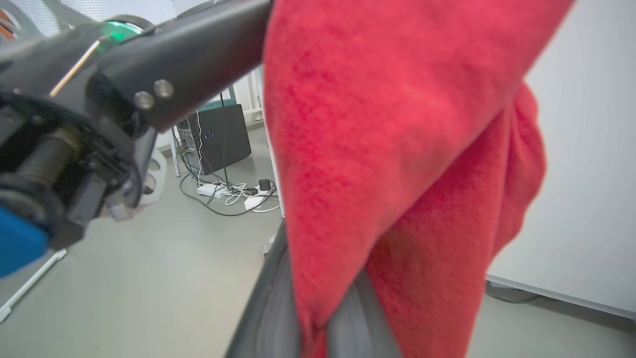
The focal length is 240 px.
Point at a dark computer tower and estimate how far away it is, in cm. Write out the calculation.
Position in the image: (217, 131)
Edge pixels: (212, 108), (229, 163)
Size in the image = √((229 − 212)² + (163 − 108)²) = 58 px
Real size ≈ 48.1 cm
Distance from the camera = focal length × real size / size in the image = 240 × 48.1 / 58 = 199.0 cm
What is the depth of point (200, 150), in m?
1.783
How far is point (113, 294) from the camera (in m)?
0.819
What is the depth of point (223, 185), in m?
1.560
